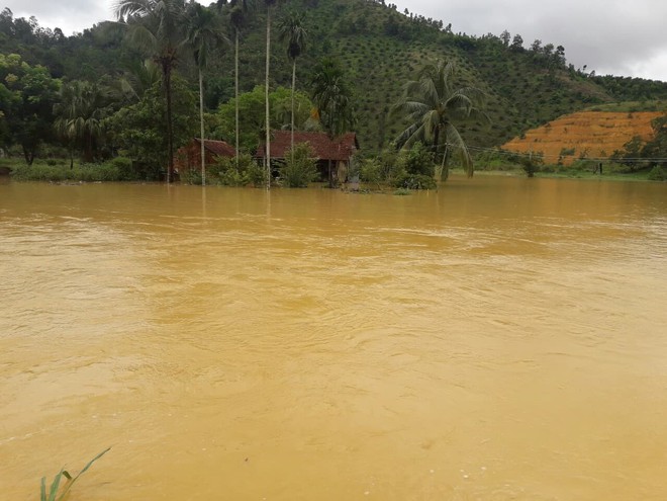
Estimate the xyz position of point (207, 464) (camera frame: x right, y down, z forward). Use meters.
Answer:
(-0.78, 1.32, 3.19)

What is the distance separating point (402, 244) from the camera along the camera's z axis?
11.3 metres

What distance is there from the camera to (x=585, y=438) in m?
3.56

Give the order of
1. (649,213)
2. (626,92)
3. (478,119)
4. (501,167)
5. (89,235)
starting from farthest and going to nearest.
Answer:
1. (626,92)
2. (501,167)
3. (478,119)
4. (649,213)
5. (89,235)

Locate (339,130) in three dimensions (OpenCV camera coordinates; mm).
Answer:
(416, -8997, 38406)

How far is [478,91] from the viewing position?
106 feet

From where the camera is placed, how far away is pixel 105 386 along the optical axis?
4188 millimetres

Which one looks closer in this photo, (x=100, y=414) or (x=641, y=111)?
(x=100, y=414)

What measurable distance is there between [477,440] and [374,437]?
2.32 feet

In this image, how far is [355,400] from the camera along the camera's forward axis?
4.06m

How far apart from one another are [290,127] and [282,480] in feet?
130

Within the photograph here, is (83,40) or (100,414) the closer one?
(100,414)

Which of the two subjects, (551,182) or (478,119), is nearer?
(478,119)

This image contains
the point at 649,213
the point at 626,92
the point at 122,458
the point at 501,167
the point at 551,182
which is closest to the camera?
the point at 122,458

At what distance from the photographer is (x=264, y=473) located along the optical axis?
10.3 feet

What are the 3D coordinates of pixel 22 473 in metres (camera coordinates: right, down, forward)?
(-1.84, 1.32, 3.04)

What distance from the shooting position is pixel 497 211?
19.6 m

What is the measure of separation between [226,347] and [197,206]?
14.4 m

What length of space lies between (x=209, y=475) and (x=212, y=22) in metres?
29.3

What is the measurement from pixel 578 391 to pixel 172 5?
2933cm

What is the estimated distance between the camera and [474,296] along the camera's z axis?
23.3 feet

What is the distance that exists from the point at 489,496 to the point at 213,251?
25.5 ft

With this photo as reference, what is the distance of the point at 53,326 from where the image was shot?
554cm
